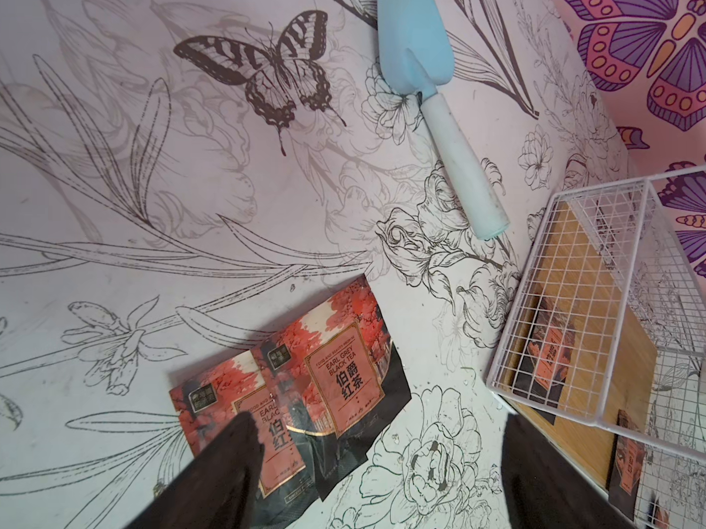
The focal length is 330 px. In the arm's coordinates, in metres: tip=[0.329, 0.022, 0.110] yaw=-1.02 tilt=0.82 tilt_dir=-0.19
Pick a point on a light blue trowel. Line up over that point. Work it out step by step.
Light blue trowel: at (416, 58)
Spot straight below the gripper: (278, 366)
Gap right in the image ≈ 0.090 m
Gap up in the image ≈ 0.185 m
Image right, in the arm's axes = (cos(yaw), sin(yaw)) = (cos(-1.02), sin(-1.02)) = (0.523, -0.852)
Image up, in the arm's axes = (-sin(yaw), cos(yaw)) = (0.852, 0.523)
Move = gap right × image right + gap up × image up = 0.090 × (0.523, -0.852) + 0.185 × (0.852, 0.523) = (0.205, 0.020) m
New position = tip + move = (0.329, 0.022) + (0.205, 0.020) = (0.534, 0.042) m
Length of the move = √(0.205² + 0.020²) = 0.206 m
Lined up before moving (within 0.02 m)? 0.206 ≥ 0.02, so no
